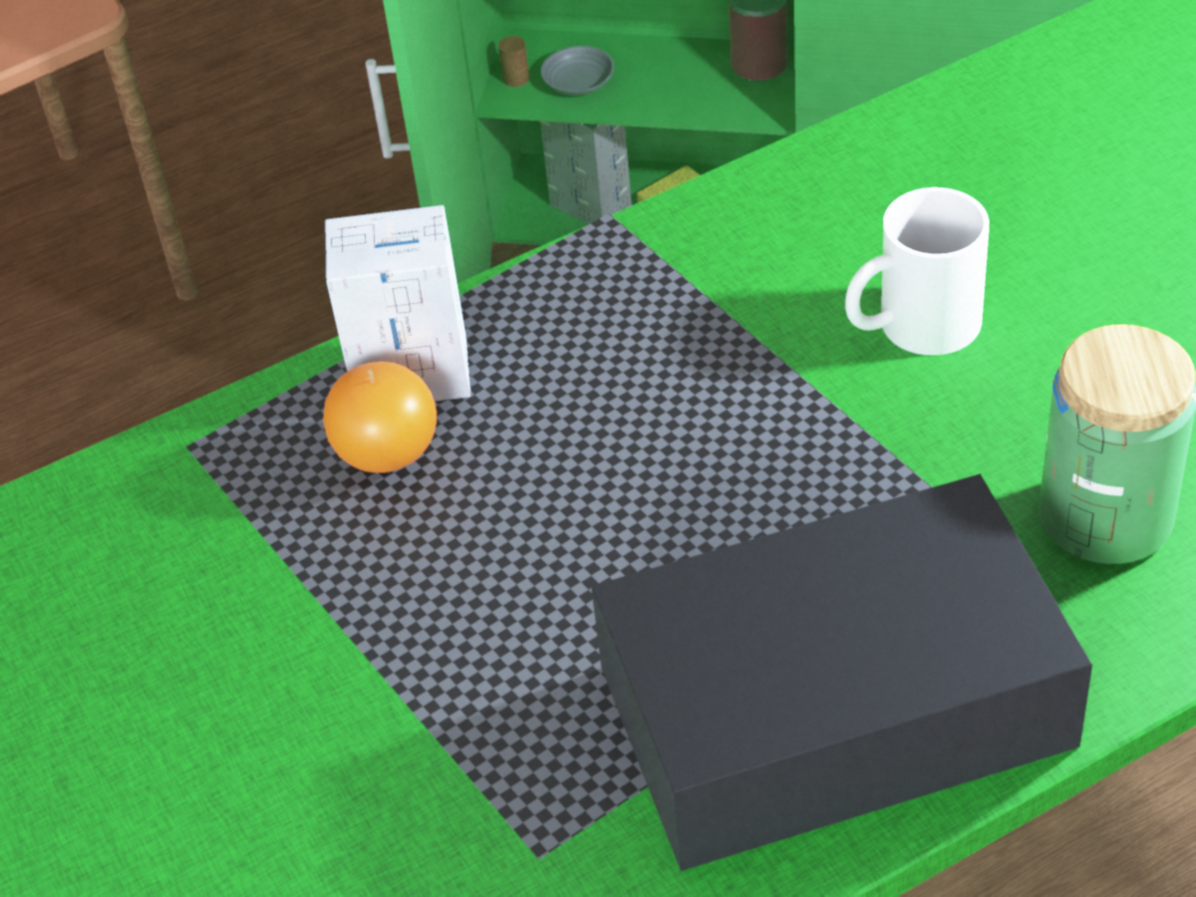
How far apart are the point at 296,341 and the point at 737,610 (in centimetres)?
167.9

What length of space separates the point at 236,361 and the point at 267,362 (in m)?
0.04

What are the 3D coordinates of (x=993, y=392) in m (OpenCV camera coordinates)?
(0.279, -0.040, 1.547)

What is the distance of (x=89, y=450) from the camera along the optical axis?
1.57 metres

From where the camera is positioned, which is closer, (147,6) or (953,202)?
(953,202)

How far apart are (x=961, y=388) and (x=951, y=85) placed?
13.39 inches

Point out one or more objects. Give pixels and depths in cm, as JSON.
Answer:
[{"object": "mug", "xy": [924, 284], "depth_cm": 152.7}]

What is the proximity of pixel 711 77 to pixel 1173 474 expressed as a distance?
1.58 meters

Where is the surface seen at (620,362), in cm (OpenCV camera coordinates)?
(1.6, -6.3, 159.5)

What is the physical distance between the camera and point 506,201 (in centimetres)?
306.1

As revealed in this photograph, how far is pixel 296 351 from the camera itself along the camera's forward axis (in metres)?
2.90

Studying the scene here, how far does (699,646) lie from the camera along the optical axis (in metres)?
1.31

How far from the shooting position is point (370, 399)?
4.890 ft

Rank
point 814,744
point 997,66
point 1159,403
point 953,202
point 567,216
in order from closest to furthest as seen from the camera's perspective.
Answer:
1. point 814,744
2. point 1159,403
3. point 953,202
4. point 997,66
5. point 567,216

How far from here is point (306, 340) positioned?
2.91 metres

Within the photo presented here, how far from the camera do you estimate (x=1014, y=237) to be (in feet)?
5.42

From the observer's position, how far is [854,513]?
1.37m

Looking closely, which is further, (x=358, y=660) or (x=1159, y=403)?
(x=358, y=660)
